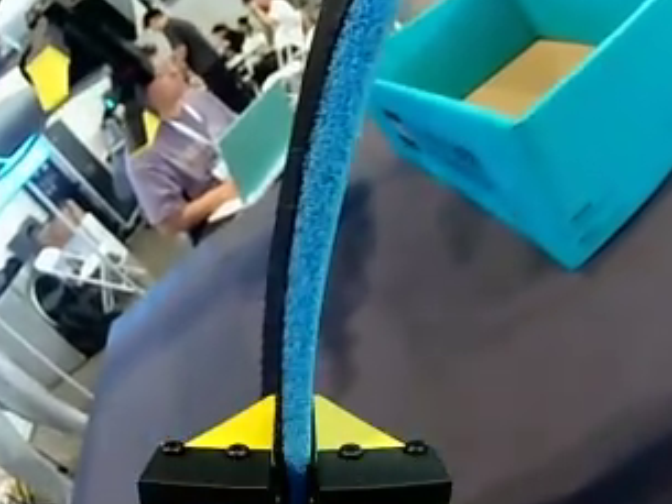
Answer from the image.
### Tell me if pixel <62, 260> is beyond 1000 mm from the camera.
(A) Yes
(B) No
(A)

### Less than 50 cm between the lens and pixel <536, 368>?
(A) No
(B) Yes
(B)

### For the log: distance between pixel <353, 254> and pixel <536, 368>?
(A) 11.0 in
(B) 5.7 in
(A)

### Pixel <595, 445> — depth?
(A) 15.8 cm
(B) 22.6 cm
(B)

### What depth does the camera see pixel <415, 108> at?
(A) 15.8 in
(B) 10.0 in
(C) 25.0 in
(A)

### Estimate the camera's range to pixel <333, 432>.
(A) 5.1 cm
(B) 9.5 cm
(B)

